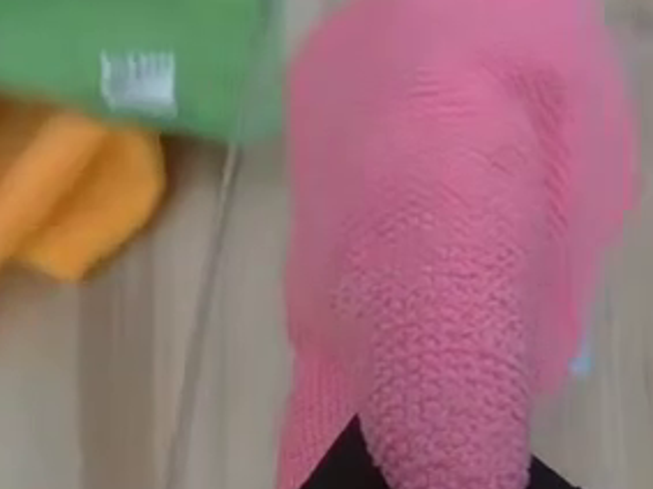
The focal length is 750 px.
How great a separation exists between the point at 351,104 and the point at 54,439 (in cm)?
20.6

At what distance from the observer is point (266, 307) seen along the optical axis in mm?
270

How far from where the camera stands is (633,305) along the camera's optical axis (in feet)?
0.85

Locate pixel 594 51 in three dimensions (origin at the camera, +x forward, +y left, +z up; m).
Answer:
(0.127, -0.046, 0.033)

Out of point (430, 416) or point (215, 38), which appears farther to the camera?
point (215, 38)

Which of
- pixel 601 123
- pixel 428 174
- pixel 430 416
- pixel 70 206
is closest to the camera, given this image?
pixel 430 416

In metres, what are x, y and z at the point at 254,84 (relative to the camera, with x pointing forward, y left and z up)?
(0.273, 0.025, 0.057)

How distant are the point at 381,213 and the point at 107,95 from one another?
16.5cm

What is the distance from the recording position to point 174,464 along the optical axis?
0.27 m

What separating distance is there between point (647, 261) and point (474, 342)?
20.0 centimetres

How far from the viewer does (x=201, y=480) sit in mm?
264

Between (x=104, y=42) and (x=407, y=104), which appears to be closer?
(x=407, y=104)

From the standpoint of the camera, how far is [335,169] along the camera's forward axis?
112mm

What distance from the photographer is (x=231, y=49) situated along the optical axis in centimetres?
27.4

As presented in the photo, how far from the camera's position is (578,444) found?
252 mm

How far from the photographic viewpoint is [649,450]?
25.0cm

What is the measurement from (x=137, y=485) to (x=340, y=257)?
199 mm

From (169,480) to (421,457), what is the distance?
21.1 centimetres

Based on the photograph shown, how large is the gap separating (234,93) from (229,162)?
1.05 inches

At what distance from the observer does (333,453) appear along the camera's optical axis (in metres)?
0.08

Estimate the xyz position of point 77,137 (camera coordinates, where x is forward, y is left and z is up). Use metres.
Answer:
(0.244, 0.079, 0.034)

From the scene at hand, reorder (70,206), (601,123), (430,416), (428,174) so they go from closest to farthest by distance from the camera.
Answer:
(430,416), (428,174), (601,123), (70,206)

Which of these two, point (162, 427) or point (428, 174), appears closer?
point (428, 174)
